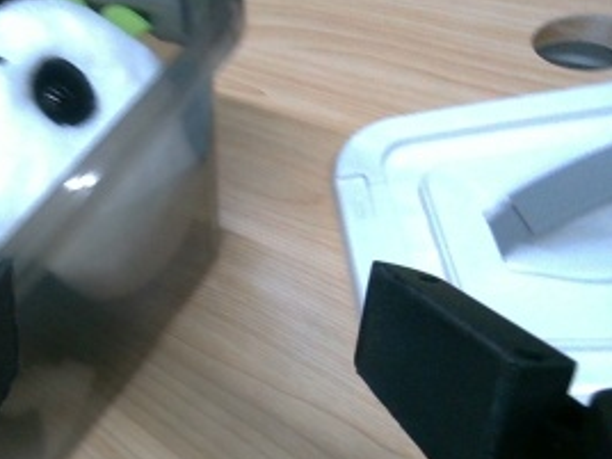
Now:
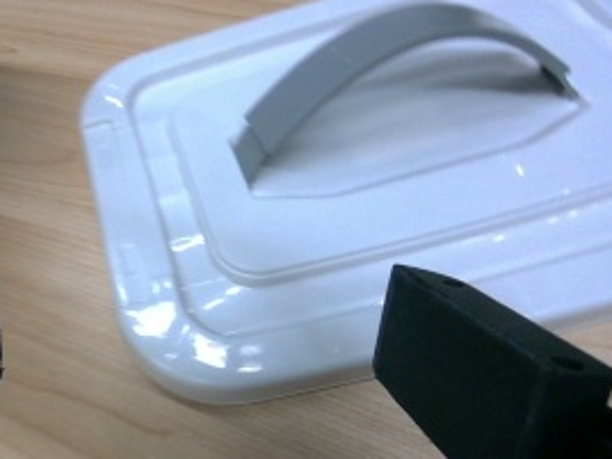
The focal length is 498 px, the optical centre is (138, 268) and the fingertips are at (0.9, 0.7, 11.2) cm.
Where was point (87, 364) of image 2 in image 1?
[335, 384]
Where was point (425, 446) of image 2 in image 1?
out of view
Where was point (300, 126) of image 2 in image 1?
[578, 215]
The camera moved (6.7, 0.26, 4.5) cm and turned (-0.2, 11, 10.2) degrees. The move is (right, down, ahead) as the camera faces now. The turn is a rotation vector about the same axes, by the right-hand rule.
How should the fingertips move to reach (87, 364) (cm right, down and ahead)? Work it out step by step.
In image 1: (335, 384)
Lens distortion: small
With the camera's turn undone = (335, 384) rotated by (0.2, -11, -10.2) degrees = (247, 349)
Disparity in x = 247 − 87 = 160 px
Pixels from centre = 247 − 138 = 109 px
Depth = (focal length × move right − pixels from centre × move ahead) ÷ disparity = (498 × 6.7 − 109 × 4.5) ÷ 160 = (3336.6 − 490.5) ÷ 160 = 2846.1 ÷ 160 = 17.8 cm
Right of the camera = (x − centre x) × depth ÷ focal length = (87 − 138) × 17.8 ÷ 498 = -1.8 cm
Down from the camera = (y − centre y) × depth ÷ focal length = (364 − 268) × 17.8 ÷ 498 = 3.4 cm
From the fingertips = (right, down, depth) − fingertips = (-1.8, 3.4, 17.8) − (0.9, 0.7, 11.2) = (-2.7, 2.7, 6.6) cm
Is that point where the fingertips would close? no
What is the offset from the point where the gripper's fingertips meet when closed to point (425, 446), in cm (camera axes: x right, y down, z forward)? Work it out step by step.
In image 1: out of view, so can't triangulate
Depth by eye ≈ 14.4 cm
Right of the camera = (x − centre x) × depth ÷ focal length = (425 − 138) × 14.4 ÷ 498 = 8.3 cm
Down from the camera = (y − centre y) × depth ÷ focal length = (446 − 268) × 14.4 ÷ 498 = 5.1 cm
From the fingertips = (right, down, depth) − fingertips = (8.3, 5.1, 14.4) − (0.9, 0.7, 11.2) = (7.4, 4.4, 3.2) cm
Is that point where the fingertips would close? no
